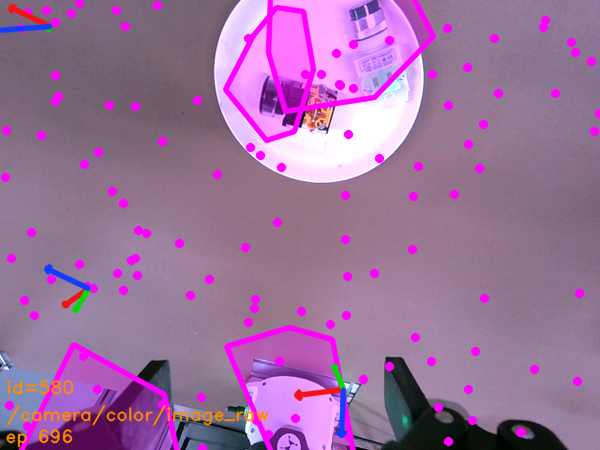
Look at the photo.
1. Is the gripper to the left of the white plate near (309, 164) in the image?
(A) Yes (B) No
A
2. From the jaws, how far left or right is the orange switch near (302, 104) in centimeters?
Right by 0.9 centimetres.
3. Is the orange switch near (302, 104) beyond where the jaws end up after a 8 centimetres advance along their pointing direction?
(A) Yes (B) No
A
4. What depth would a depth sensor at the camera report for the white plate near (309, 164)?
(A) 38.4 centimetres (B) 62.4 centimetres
A
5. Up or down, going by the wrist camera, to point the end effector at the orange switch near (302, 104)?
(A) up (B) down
A
